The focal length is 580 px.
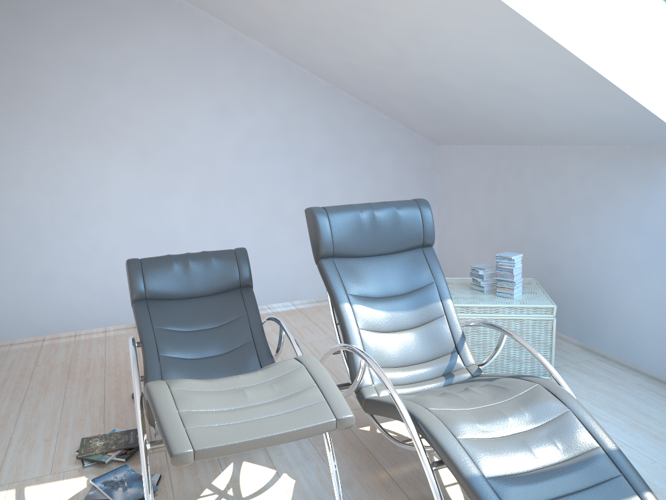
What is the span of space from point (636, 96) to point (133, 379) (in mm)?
2949

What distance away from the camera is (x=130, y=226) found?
5.06m

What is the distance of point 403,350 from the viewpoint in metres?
3.03

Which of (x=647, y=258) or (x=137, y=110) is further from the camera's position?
(x=137, y=110)

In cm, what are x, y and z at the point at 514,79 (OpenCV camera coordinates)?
(112, -105, 354)

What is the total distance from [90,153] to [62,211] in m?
0.54

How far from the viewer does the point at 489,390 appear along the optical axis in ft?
8.40

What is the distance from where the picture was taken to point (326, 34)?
421 cm

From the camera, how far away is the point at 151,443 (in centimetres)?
235

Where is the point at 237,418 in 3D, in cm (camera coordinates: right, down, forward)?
(-33, 59, 200)

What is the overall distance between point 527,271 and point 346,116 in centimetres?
224

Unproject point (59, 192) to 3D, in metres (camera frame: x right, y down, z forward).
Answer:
(-2.28, -0.48, 4.81)

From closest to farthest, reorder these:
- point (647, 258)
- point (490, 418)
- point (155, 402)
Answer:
1. point (155, 402)
2. point (490, 418)
3. point (647, 258)

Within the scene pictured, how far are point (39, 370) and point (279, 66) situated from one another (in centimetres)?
324

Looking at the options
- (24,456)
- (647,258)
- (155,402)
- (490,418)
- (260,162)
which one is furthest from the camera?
(260,162)

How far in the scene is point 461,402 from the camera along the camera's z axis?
8.01 feet

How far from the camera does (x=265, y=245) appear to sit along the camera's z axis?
552 cm

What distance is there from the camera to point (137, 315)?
3267 mm

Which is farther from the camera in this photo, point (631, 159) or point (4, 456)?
point (631, 159)

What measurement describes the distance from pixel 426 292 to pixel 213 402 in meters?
1.48

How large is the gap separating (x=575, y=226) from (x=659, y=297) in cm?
82

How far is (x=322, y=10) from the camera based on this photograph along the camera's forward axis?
12.4ft

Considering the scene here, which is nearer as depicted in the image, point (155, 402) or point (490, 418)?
point (155, 402)
